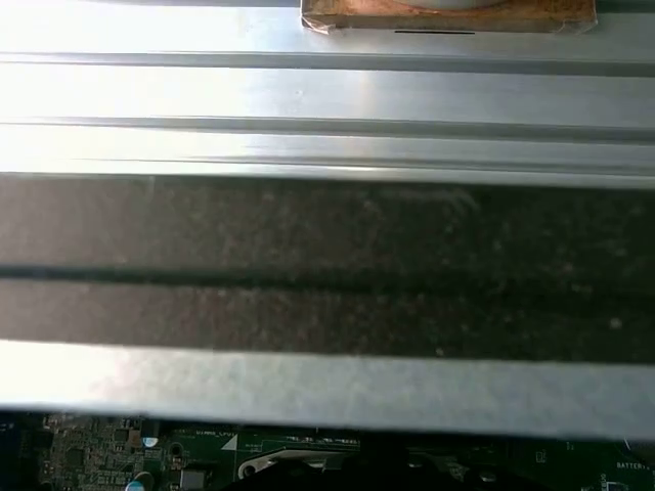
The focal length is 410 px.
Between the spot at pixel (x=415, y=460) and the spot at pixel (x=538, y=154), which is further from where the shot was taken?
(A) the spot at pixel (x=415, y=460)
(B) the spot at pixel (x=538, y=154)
(B)
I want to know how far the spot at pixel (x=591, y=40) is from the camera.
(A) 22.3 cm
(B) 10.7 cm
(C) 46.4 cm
(A)
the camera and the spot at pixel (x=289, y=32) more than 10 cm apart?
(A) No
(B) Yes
(B)
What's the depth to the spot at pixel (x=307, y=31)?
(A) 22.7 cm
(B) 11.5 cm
(A)
